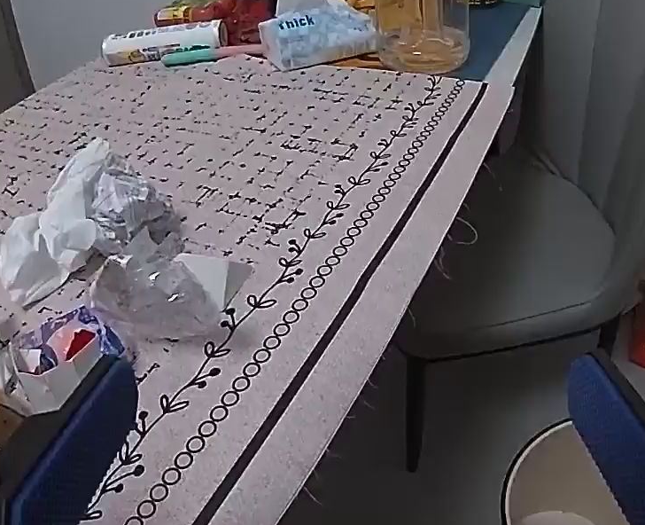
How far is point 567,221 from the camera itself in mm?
847

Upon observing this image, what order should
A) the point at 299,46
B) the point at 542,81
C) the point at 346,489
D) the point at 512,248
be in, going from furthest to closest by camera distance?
the point at 346,489 > the point at 542,81 > the point at 512,248 > the point at 299,46

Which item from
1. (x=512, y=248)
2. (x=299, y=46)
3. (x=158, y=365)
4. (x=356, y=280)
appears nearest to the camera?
(x=158, y=365)

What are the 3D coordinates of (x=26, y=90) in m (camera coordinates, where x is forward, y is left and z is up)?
(1.911, 1.224, 0.666)

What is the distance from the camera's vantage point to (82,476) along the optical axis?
0.293 feet

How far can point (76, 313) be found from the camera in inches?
13.35

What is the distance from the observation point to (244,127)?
1.844 feet

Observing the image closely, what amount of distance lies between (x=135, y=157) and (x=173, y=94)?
0.514ft

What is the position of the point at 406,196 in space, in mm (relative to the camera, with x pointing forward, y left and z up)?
(439, -68, 53)

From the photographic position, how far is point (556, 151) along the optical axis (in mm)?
934

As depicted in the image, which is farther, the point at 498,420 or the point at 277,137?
the point at 498,420

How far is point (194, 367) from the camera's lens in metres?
0.33

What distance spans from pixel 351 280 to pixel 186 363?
0.12 metres

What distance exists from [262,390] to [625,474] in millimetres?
245

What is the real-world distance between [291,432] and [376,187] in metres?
0.24

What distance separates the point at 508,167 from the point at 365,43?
439mm

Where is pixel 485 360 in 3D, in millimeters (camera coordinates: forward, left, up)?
(1176, -361, -226)

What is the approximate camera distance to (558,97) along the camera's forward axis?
88.5 cm

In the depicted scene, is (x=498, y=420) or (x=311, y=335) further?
(x=498, y=420)

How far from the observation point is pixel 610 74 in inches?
30.49

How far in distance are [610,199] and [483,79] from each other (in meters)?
0.38

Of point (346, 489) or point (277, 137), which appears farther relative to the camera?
point (346, 489)

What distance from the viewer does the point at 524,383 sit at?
1.12 m
